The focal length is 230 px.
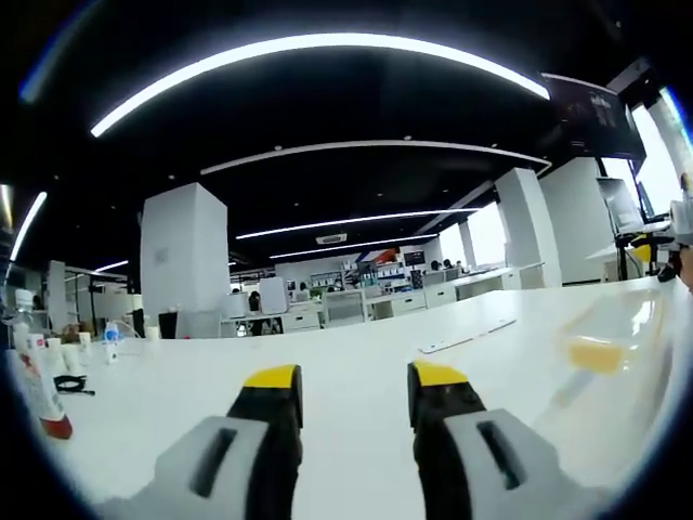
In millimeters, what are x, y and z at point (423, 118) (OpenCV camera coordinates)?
(910, -1776, 2412)

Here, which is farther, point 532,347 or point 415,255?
point 415,255

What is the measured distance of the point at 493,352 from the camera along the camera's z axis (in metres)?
0.350

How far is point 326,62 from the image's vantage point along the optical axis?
1.490m

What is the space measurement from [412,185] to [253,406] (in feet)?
14.538

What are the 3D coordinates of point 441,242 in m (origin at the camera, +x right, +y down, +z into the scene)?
(2.201, -0.402, 5.359)

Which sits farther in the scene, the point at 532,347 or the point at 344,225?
the point at 344,225

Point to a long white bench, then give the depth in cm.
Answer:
[358,401], 29.7 cm

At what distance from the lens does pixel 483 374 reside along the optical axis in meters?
0.283

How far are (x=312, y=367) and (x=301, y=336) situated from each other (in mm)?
475

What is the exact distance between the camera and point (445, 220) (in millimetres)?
5396

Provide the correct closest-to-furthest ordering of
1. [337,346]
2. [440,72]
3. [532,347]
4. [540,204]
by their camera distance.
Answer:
[532,347], [337,346], [440,72], [540,204]

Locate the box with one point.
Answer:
[606,336]

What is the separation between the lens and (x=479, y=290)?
3.116 metres

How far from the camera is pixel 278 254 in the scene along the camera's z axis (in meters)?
5.068

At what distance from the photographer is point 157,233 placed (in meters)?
2.259

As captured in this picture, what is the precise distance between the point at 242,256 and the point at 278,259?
3.021ft

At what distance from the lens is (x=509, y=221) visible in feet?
12.714

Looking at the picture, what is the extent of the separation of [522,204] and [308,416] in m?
4.736
